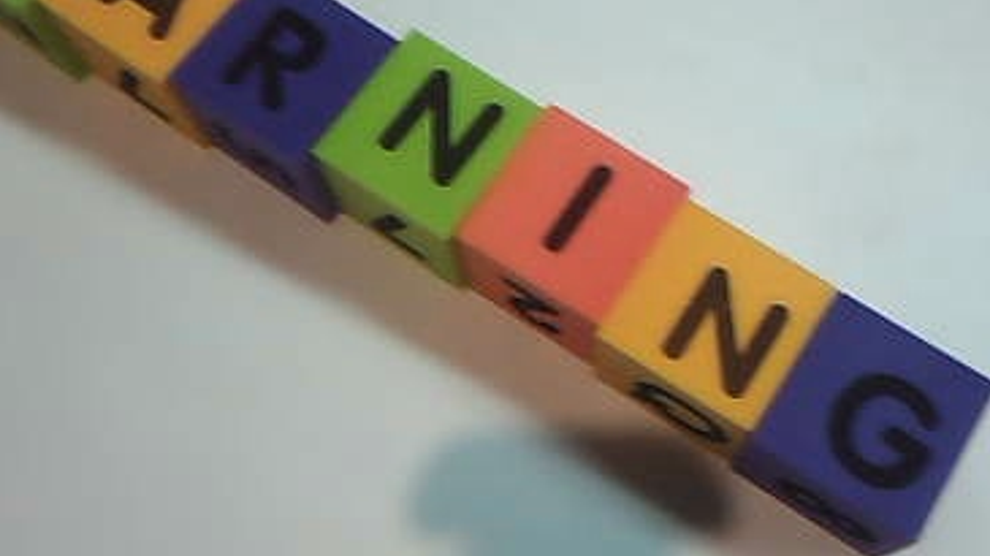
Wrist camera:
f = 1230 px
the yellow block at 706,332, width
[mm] Side to side, the width of the yellow block at 706,332 is about 50 mm.
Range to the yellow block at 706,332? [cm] Looking through the camera, the yellow block at 706,332 is about 34.6 cm away.
